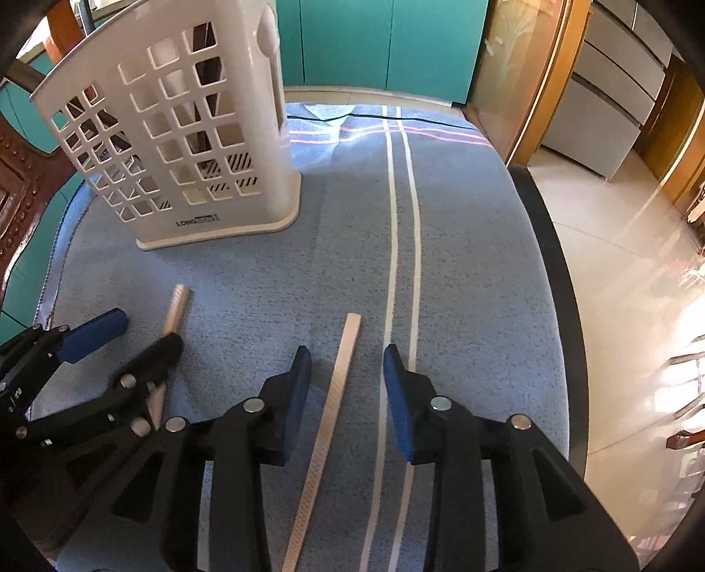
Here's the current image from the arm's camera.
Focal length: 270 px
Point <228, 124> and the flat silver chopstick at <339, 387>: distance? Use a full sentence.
The Euclidean distance from point <228, 124> to the flat silver chopstick at <339, 387> measures 0.131 meters.
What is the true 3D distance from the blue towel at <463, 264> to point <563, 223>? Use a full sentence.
distance from the blue towel at <463, 264> to point <563, 223> is roughly 1.081 meters
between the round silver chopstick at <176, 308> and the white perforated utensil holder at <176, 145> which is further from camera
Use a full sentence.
Comparing the round silver chopstick at <176, 308> with the white perforated utensil holder at <176, 145>, the object at greater depth is the round silver chopstick.
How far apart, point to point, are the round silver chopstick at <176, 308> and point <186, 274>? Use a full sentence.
Between the round silver chopstick at <176, 308> and point <186, 274>, the distance is 0.025 meters.
